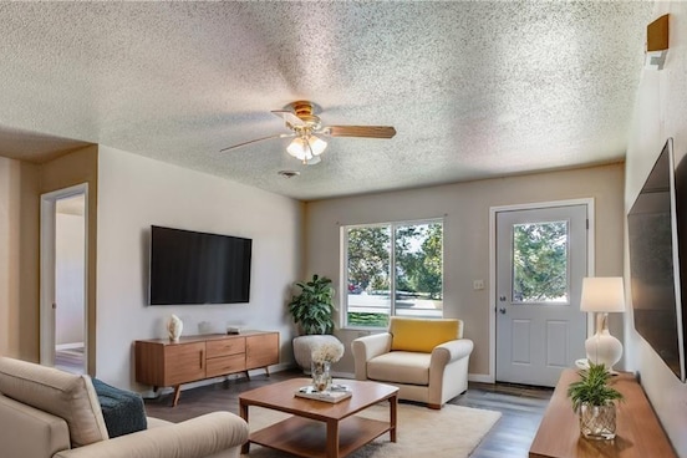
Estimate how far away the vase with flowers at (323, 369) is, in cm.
325.4
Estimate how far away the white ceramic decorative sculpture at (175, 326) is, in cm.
462.9
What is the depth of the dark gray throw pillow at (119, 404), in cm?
185.8
